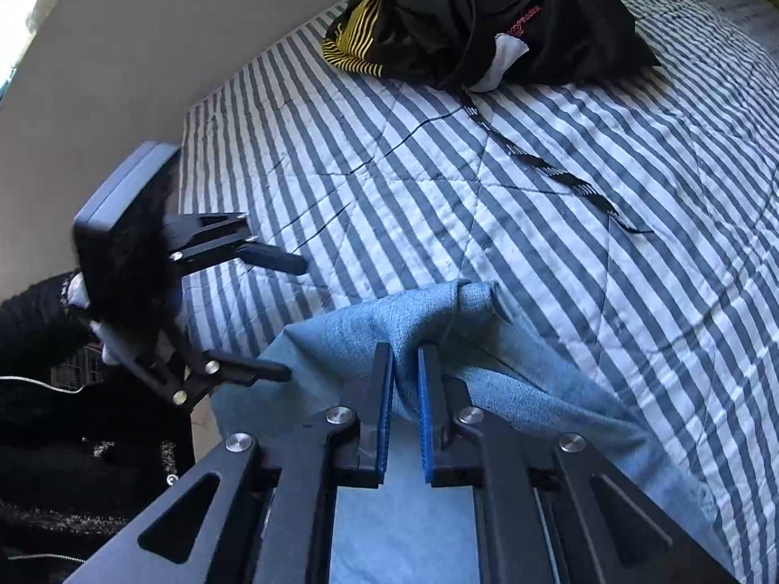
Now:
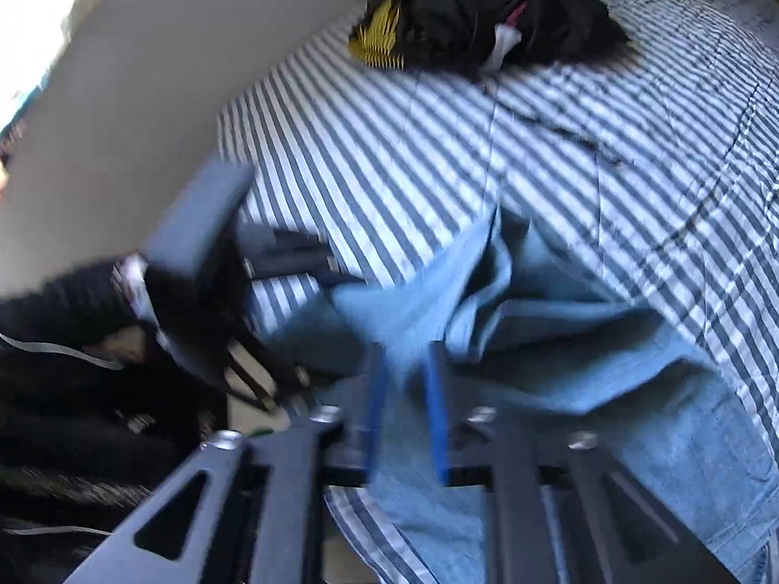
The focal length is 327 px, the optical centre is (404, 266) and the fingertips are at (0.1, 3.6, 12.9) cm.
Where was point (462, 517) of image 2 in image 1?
out of view
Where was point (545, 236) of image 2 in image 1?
[534, 327]
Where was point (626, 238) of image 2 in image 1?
[631, 334]
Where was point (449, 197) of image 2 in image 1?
[420, 261]
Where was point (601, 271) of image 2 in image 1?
[594, 375]
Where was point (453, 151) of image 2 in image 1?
[431, 197]
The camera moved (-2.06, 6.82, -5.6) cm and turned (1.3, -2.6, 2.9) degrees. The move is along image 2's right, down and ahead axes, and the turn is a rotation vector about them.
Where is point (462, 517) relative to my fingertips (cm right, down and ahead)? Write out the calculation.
Same point in image 1: out of view, so can't triangulate
Estimated depth ≈ 19.1 cm
Right of the camera ≈ 4.4 cm
Down from the camera ≈ 19.1 cm
Offset = (right, down, depth) - fingertips = (4.4, 19.1, 19.1) - (0.1, 3.6, 12.9) = (4.3, 15.5, 6.2) cm
Would the fingertips close on that exact spot? no
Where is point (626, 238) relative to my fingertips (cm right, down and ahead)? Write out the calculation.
Same point in image 1: (631, 334)
Lens distortion: too large to triangulate
Estimated depth ≈ 23.2 cm
Right of the camera ≈ 19.0 cm
Down from the camera ≈ -2.4 cm
Offset = (right, down, depth) - fingertips = (19.0, -2.4, 23.2) - (0.1, 3.6, 12.9) = (18.9, -6.0, 10.3) cm
Would the fingertips close on that exact spot? no
